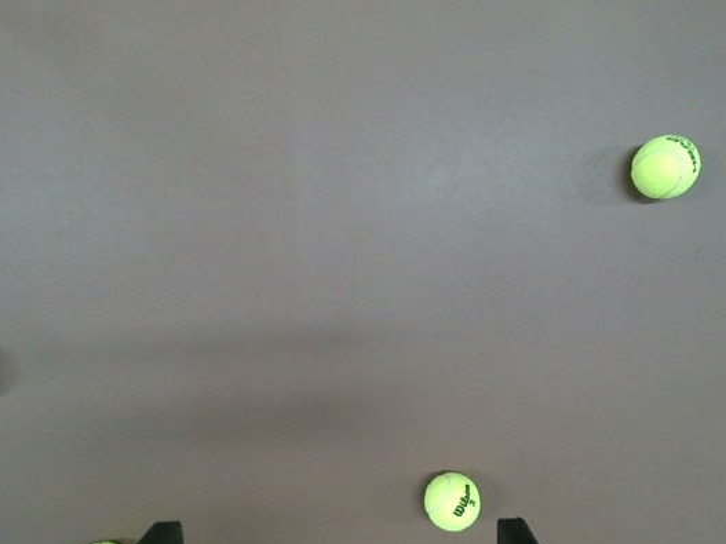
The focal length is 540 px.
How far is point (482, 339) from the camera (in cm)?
65.2
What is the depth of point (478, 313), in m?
0.646
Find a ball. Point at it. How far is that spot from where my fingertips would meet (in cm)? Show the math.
Where the fingertips would meet: pixel (341, 526), depth ≈ 16.4 cm
Ball: pixel (666, 168), depth ≈ 55.5 cm
Ahead = object depth − fingertip depth = 55.5 − 16.4 = 39.1 cm
Right of the fingertips ≈ 31.5 cm
Down from the fingertips ≈ -23.2 cm
Total distance = √(ahead² + right² + down²) = √(39.1² + 31.5² + (-23.2)²) = 55.3 cm
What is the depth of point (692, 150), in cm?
55.4
